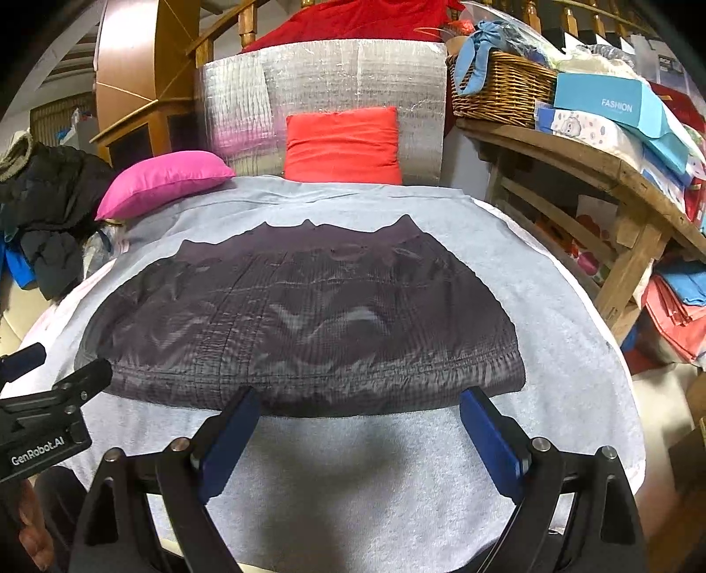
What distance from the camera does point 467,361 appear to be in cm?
19.6

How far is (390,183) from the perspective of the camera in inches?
30.35

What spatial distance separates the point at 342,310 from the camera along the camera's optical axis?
23.4cm

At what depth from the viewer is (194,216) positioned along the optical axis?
0.545m

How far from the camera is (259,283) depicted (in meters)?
0.260

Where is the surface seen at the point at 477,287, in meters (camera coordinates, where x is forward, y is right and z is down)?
(0.256, 0.122, -0.020)

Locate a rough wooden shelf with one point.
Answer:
(587,163)

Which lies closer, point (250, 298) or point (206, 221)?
point (250, 298)

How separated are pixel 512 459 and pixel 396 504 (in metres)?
0.138

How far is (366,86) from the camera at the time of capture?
2.320ft

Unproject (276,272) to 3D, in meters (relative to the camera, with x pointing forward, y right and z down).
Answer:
(0.276, -0.085, -0.037)

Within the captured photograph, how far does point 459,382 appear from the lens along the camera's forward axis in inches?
7.52

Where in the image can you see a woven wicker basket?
(499,87)

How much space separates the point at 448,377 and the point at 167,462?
0.184 m

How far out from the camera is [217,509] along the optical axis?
148 millimetres

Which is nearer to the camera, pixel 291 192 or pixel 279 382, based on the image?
pixel 279 382

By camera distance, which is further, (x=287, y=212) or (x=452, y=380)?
(x=287, y=212)

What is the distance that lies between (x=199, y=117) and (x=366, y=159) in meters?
0.696

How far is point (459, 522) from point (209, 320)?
0.265 meters
